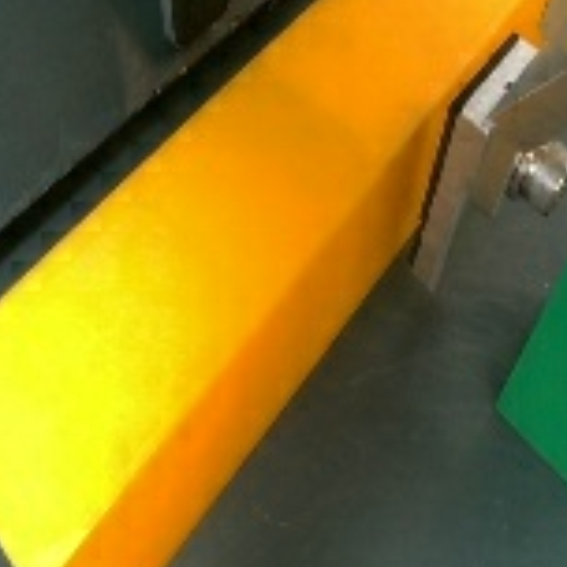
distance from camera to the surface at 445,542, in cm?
It's 12.2 cm away.
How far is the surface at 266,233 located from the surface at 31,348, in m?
roughly 0.044 m
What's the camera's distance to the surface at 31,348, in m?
It's about 0.099 m away.
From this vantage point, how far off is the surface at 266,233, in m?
It's 0.109 m away.
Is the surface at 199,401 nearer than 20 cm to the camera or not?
yes
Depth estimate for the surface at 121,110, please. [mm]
About 160 mm.
